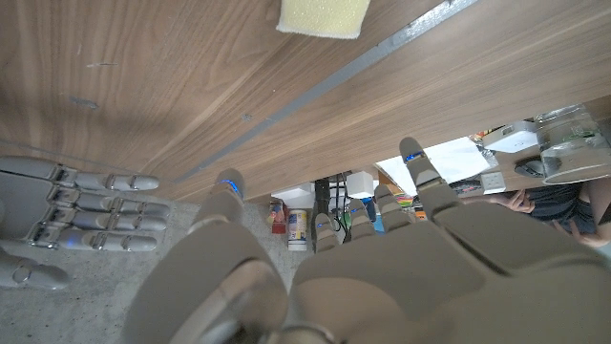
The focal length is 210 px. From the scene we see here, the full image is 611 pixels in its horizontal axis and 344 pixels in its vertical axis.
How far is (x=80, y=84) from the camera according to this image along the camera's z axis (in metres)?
0.273

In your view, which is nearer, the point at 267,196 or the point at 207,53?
the point at 207,53

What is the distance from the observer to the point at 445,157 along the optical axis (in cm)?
53.3

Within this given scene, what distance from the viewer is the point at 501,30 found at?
209mm

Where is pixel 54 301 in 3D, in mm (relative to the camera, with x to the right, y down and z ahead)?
(-651, 282, 548)

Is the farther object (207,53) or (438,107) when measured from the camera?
(438,107)

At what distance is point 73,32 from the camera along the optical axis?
0.211m

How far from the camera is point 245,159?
47.5cm

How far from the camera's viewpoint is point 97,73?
257 millimetres

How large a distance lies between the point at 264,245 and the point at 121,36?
1001mm

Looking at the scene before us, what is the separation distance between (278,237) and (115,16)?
3.570ft

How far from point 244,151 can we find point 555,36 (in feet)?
1.483

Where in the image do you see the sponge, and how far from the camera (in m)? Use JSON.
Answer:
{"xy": [324, 16], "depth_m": 0.182}

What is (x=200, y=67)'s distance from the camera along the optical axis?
249 millimetres

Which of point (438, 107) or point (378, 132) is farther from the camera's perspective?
point (378, 132)

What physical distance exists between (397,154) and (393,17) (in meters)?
0.295

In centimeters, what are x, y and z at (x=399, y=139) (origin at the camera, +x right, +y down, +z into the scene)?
(17.6, -7.4, 40.0)

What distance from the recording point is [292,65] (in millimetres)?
246
